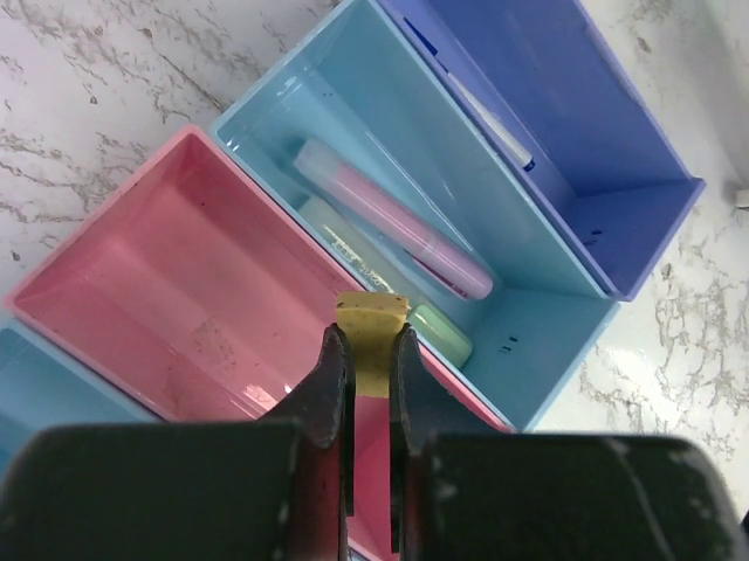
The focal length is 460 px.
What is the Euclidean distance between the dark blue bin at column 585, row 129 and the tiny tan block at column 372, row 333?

176mm

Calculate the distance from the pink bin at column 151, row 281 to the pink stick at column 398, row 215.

114mm

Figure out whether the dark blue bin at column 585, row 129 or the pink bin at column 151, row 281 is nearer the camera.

the pink bin

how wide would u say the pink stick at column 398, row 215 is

16mm

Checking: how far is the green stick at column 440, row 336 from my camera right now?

233mm

